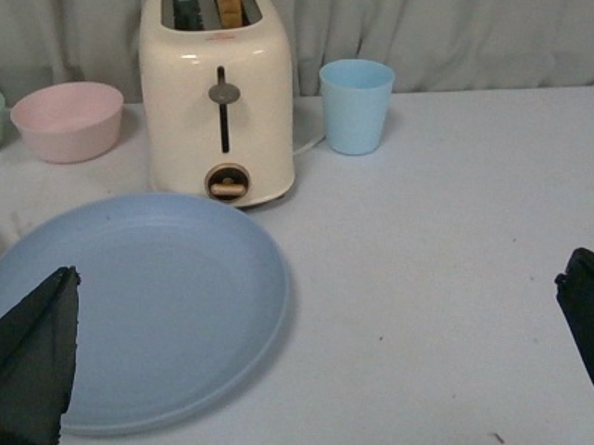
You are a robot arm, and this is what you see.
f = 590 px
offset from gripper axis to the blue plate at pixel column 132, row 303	9.7 cm to the left and 26.4 cm down
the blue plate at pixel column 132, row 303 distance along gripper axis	24.9 cm
